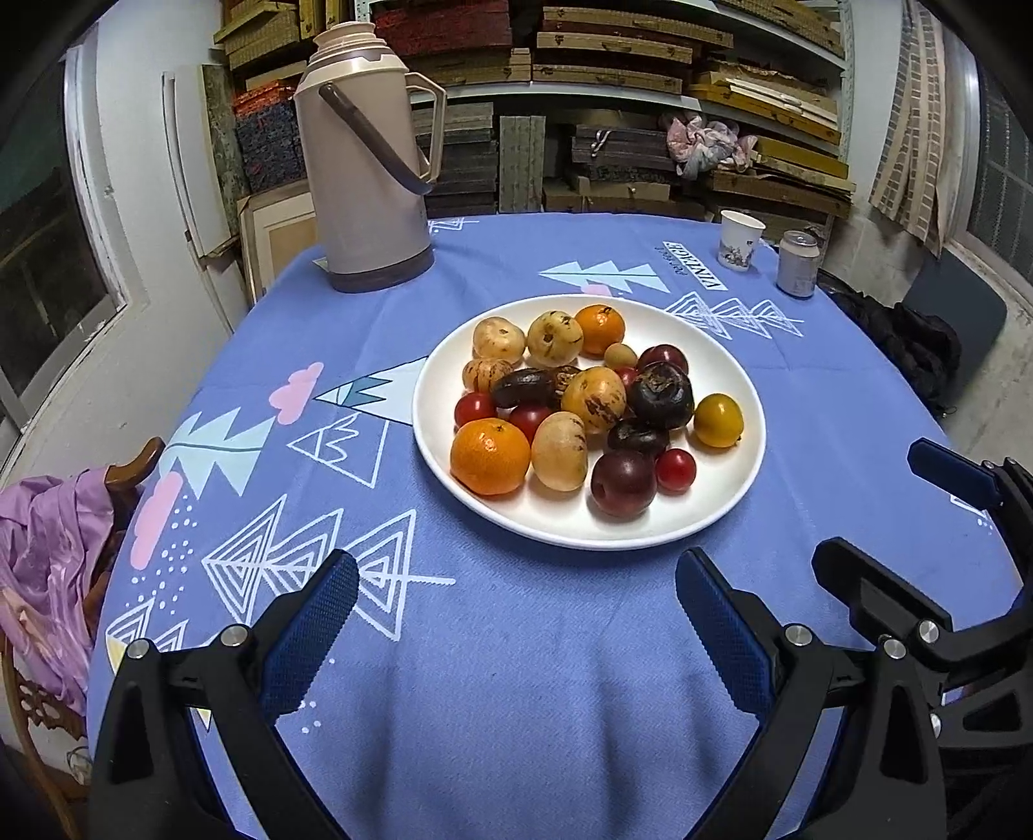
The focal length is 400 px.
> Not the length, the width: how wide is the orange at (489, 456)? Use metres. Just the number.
0.046
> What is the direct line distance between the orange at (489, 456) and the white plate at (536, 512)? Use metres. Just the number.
0.047
